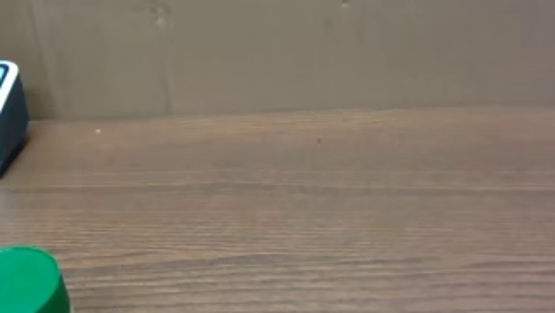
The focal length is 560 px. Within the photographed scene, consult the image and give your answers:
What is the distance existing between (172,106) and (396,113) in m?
0.247

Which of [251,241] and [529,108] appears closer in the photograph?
[251,241]

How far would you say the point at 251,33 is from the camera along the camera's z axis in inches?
23.68

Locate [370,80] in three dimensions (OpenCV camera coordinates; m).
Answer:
(0.095, -0.081, 0.620)

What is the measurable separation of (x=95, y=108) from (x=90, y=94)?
0.019 meters

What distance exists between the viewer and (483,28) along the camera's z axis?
589 millimetres

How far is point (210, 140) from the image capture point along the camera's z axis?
1.918 ft

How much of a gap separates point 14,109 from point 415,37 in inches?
16.70

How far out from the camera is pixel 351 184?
497mm

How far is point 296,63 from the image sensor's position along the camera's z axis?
0.615 m

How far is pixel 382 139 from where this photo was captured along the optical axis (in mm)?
572

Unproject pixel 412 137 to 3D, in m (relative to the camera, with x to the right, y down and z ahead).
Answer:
(0.125, -0.019, 0.569)

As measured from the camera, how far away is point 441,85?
2.031 feet

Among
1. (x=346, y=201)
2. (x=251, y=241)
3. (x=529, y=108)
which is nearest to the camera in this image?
(x=251, y=241)

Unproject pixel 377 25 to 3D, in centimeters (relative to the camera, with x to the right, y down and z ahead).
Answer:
(9.8, -13.3, 59.1)

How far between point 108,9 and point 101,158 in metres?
0.170

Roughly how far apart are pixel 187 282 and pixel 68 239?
118mm

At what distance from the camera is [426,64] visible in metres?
0.609

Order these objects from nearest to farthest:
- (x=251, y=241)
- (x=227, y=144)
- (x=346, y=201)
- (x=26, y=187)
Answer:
(x=251, y=241) → (x=346, y=201) → (x=26, y=187) → (x=227, y=144)

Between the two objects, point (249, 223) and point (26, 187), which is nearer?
point (249, 223)

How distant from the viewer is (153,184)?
50.8 cm

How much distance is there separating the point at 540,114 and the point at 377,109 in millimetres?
151
